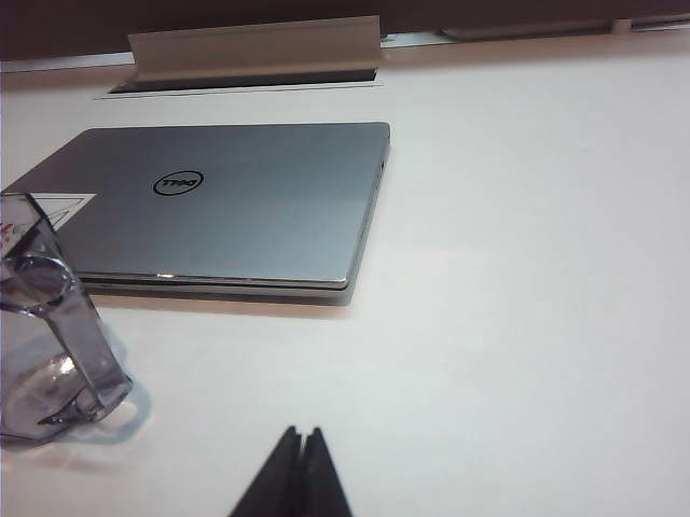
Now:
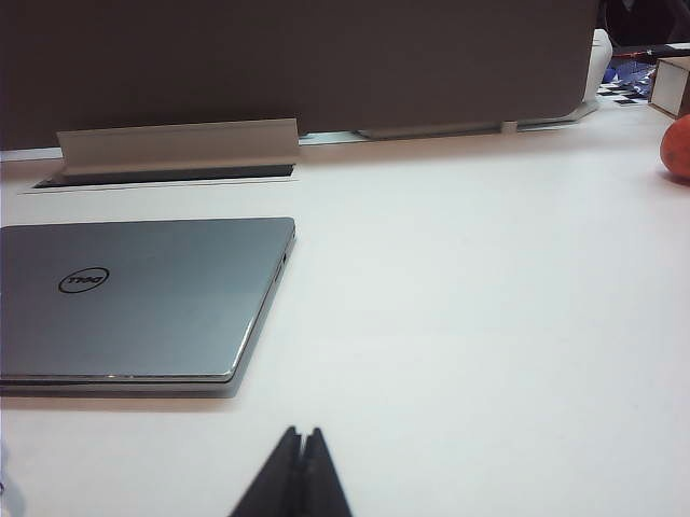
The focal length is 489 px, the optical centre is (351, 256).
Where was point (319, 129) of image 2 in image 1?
[401, 30]
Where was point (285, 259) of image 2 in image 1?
[383, 166]
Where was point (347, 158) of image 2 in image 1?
[435, 62]
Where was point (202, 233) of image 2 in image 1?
[292, 138]
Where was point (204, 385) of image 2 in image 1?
[319, 291]
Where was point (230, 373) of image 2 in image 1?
[345, 280]
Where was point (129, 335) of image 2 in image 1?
[235, 238]
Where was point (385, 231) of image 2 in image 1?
[489, 138]
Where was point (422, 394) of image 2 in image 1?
[556, 312]
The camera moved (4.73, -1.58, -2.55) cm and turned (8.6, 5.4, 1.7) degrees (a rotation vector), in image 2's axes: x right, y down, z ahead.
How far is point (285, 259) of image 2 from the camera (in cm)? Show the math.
In image 1: (383, 166)
Lens distortion: small
Corrected for the turn = (383, 166) rotated by (-8.6, -5.4, -1.7) degrees = (335, 240)
Shift in x = 335 - 285 = 50 px
Pixels from centre = 335 - 351 = -16 px
Depth = (focal length * move right - pixels from centre * move ahead) / shift = (489 * 4.73 - (-16) * (-2.55)) / 50 = (2312.97 - 40.8) / 50 = 2272.17 / 50 = 45.4 cm
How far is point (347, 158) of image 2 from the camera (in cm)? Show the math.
In image 1: (435, 62)
Lens distortion: small
Corrected for the turn = (435, 62) rotated by (-8.6, -5.4, -1.7) degrees = (381, 143)
Shift in x = 381 - 347 = 34 px
Pixels from centre = 381 - 351 = 30 px
Depth = (focal length * move right - pixels from centre * move ahead) / shift = (489 * 4.73 - 30 * (-2.55)) / 34 = (2312.97 - (-76.5)) / 34 = 2389.47 / 34 = 70.3 cm
